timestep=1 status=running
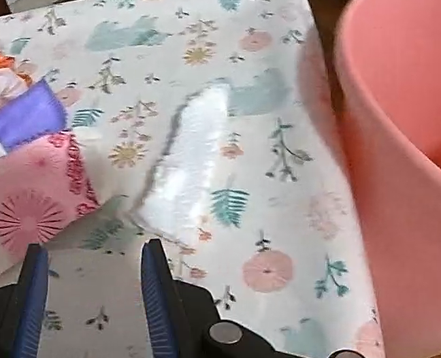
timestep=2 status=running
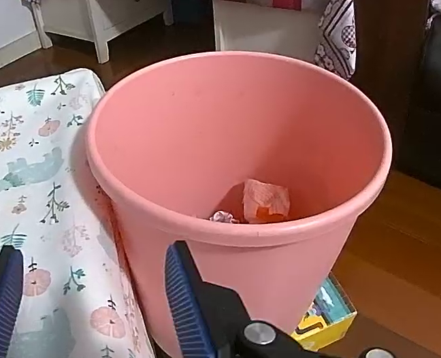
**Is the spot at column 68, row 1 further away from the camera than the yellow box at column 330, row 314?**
Yes.

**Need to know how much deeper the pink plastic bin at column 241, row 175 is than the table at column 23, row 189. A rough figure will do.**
15 centimetres.

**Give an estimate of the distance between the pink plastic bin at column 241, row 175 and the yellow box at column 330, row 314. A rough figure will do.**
19 centimetres.

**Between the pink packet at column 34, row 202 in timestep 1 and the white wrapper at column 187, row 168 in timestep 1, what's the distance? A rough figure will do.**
8 centimetres.

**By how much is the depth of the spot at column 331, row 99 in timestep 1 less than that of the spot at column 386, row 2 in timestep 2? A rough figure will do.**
56 centimetres.

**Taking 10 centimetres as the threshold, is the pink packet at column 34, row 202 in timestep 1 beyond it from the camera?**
Yes.

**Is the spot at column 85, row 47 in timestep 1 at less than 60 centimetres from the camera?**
Yes.

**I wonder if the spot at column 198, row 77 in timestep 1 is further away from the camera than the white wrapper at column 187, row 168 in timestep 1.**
Yes.

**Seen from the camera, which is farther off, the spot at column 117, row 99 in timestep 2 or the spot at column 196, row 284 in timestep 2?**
The spot at column 117, row 99 in timestep 2.

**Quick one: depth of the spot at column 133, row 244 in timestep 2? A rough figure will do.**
27 centimetres.

